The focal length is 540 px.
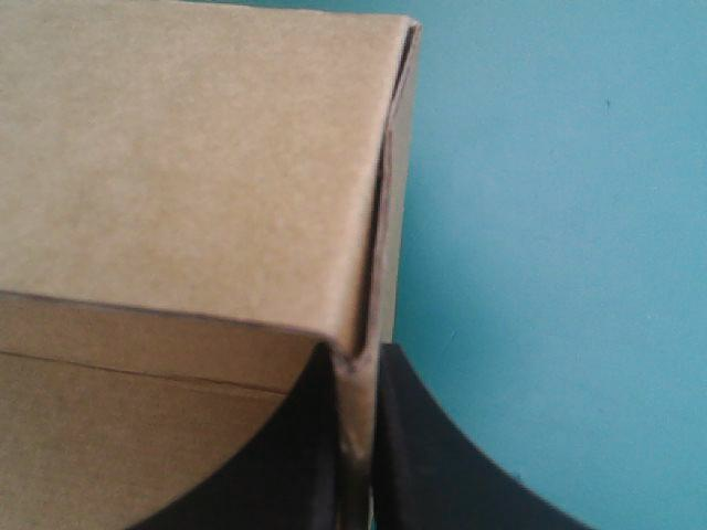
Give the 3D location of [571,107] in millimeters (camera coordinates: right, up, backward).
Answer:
(96, 58, -241)

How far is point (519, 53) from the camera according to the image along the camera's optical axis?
0.799 ft

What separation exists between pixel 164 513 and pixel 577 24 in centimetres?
24.9

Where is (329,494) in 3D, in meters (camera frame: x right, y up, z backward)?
(-0.003, -0.031, -0.067)

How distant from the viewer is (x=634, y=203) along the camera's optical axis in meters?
0.238

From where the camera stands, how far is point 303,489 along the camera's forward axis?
2.64 inches

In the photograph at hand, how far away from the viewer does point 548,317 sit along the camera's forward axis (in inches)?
9.53

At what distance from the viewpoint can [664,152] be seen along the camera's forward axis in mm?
236

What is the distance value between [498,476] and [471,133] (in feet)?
0.638

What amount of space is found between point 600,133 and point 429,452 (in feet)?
0.668

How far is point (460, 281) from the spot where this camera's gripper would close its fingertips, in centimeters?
13.4

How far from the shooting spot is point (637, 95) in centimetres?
23.7

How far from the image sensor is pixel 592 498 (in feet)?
0.784

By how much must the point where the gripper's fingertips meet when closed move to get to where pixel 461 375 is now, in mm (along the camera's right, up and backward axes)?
(48, -29, -124)

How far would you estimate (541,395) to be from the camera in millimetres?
242

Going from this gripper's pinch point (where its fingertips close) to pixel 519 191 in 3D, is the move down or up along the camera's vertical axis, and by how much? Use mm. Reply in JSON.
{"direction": "up", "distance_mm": 53}

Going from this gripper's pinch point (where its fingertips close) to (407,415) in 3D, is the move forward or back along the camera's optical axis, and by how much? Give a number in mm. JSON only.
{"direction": "back", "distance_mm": 35}

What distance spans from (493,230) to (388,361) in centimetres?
15.1

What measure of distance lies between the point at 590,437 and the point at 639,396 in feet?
0.089

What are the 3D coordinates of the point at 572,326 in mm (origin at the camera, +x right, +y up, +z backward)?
(97, -38, -241)

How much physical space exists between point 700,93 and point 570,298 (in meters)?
0.103

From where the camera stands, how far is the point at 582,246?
0.240m
